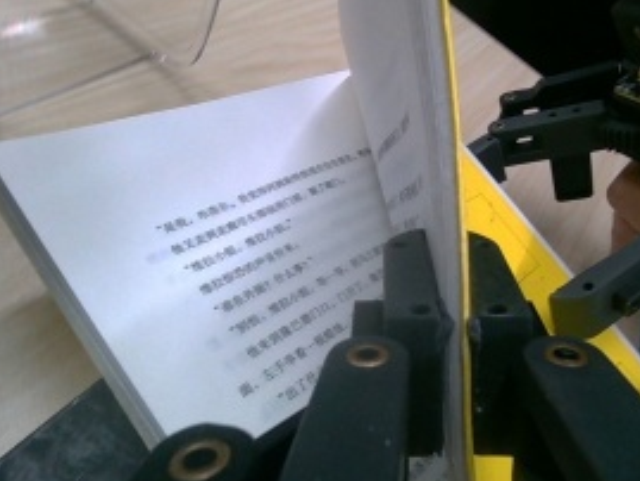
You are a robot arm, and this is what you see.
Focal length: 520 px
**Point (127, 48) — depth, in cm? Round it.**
26 centimeters.

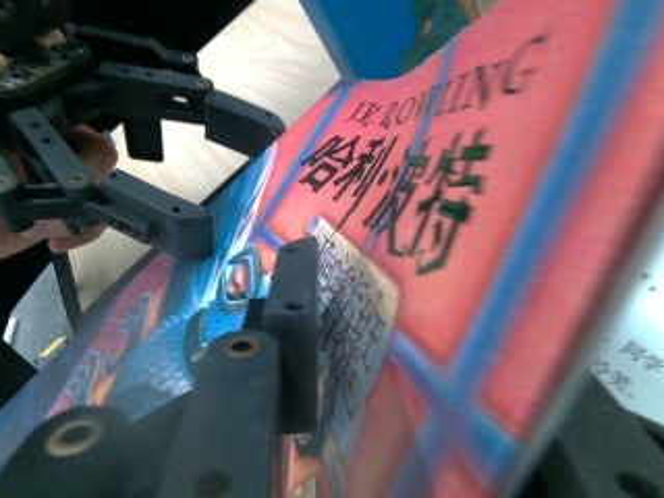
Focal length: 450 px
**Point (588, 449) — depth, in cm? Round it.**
5 centimeters.

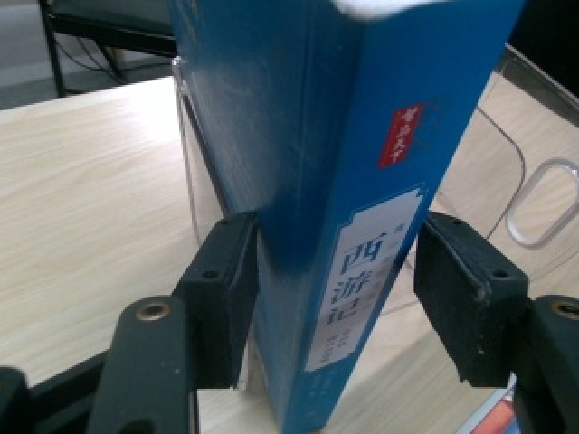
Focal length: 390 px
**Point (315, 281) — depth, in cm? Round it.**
9 centimeters.

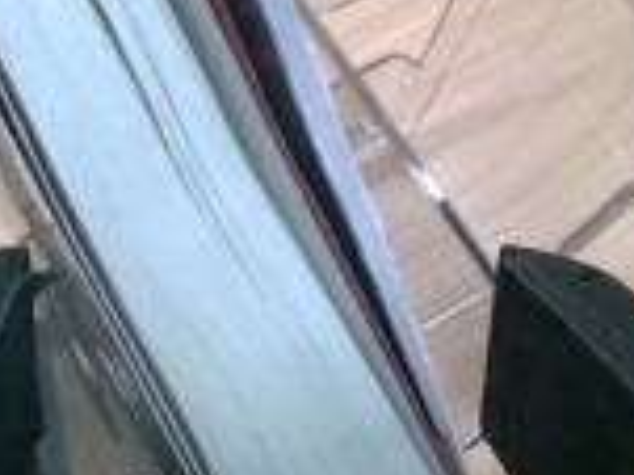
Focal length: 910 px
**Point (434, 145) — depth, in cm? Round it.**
39 centimeters.

